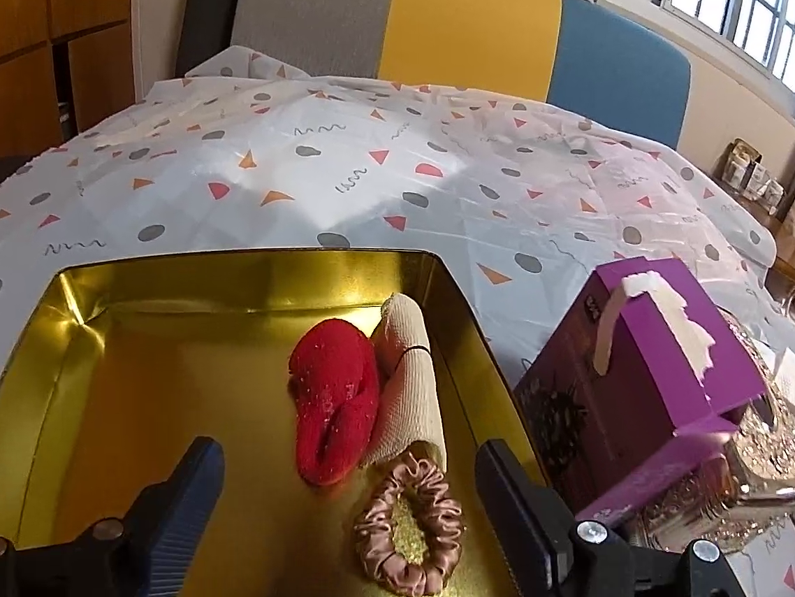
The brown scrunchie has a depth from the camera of nineteen centimetres.
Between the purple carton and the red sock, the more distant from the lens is the red sock.
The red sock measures five centimetres across.
